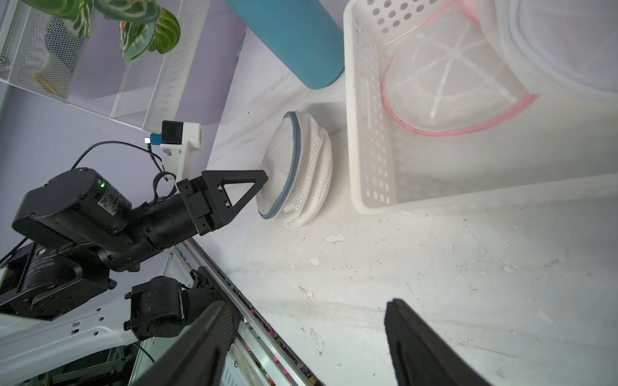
- how should the end effector move to reach the basket located at (546, 157), relative to itself
Measure in cm.
- right: 20.9 cm, up: 2.6 cm and forward: 11.9 cm
